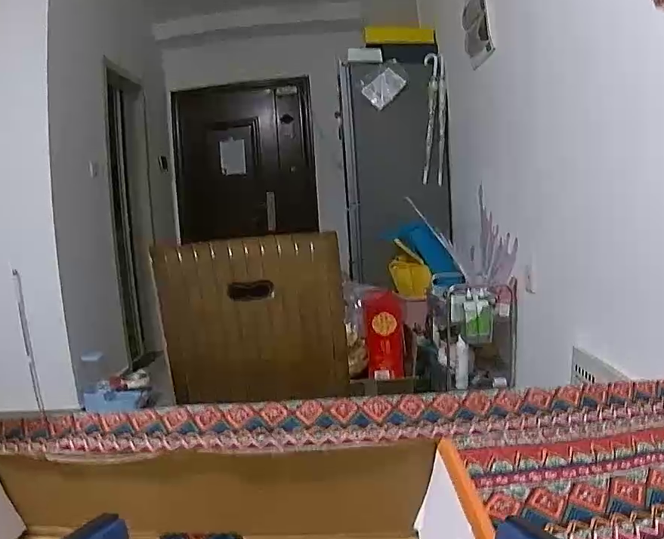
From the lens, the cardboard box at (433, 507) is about 0.31m away.
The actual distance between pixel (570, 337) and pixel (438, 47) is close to 2.10m.
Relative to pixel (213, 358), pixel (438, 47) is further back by 1.90m.
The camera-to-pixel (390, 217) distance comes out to 3.03m.
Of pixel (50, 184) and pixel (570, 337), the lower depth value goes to pixel (570, 337).
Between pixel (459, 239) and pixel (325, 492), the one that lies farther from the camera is pixel (459, 239).
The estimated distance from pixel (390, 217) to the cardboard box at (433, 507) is 2.77m.
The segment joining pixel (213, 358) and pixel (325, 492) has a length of 0.80m.
